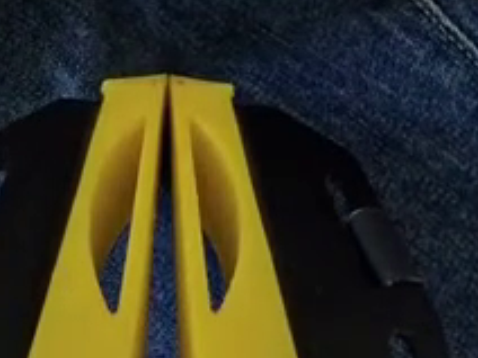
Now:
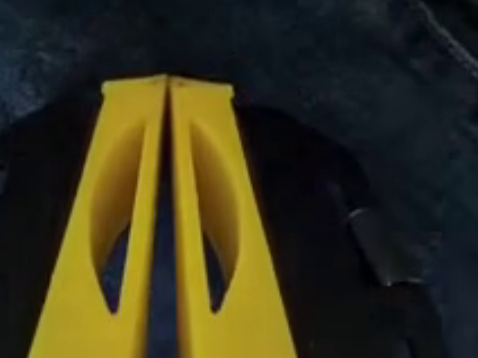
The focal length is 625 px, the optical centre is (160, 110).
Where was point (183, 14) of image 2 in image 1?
out of view
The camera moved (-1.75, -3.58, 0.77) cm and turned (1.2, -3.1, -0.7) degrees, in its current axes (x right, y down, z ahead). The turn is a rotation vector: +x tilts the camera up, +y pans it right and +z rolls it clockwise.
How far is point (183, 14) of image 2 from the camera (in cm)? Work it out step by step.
Match in image 1: out of view, so can't triangulate
Depth by eye ≈ 19.3 cm
